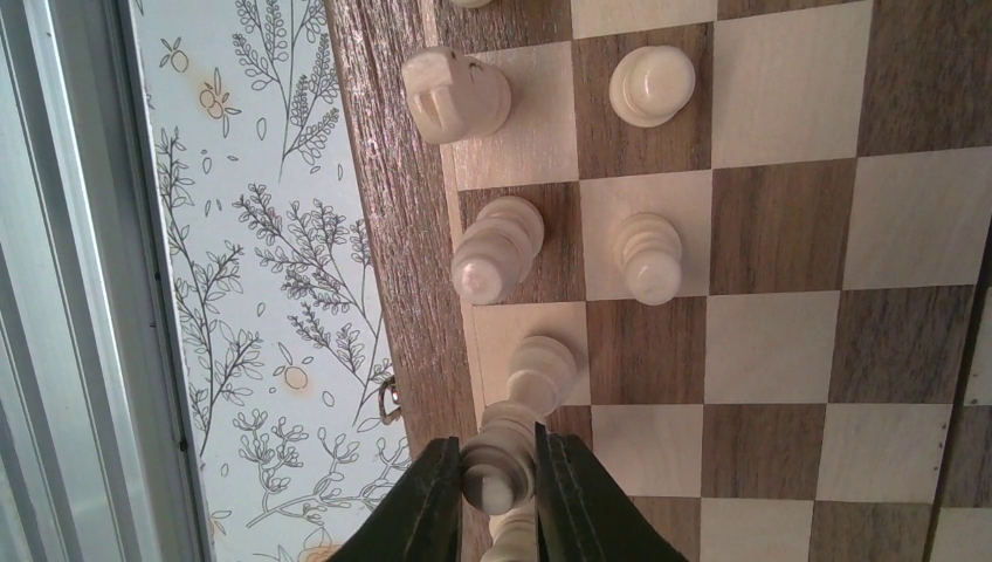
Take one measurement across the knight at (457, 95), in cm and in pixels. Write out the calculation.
Actual span ~ 1.5 cm
Endpoints: (449, 48), (466, 139)
Span in pixels = sqrt((466 - 449)**2 + (139 - 48)**2) = 93 px
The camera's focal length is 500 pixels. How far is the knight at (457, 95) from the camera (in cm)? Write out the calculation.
Distance from the camera = focal length * actual span / span in pixels = 500 * 1.5 / 93 = 8.1 cm
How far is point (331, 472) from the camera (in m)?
0.193
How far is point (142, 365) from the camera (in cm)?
19.6
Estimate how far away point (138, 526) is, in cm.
21.5
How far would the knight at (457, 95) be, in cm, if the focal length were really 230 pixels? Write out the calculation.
Distance from the camera = focal length * actual span / span in pixels = 230 * 1.5 / 93 = 3.7 cm
